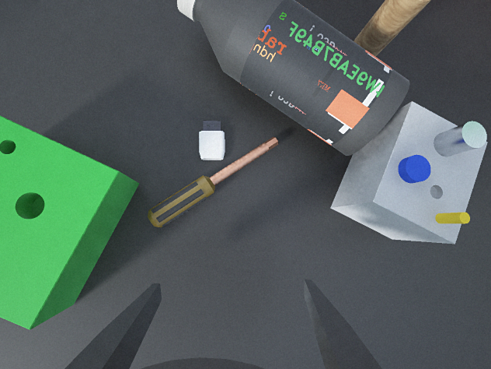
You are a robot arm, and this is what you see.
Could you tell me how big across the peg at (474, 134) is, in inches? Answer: 0.6
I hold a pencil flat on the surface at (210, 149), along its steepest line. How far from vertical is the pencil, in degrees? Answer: 88
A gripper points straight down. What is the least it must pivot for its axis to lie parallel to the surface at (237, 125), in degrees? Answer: 90
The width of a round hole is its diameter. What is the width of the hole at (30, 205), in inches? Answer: 0.6
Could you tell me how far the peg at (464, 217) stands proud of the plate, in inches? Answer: 0.7
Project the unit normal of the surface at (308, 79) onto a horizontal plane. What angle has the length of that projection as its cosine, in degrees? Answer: 49
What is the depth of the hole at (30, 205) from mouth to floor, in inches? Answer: 0.6
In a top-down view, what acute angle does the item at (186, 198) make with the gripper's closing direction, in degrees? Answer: 33
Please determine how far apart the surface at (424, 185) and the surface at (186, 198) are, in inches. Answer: 6.3
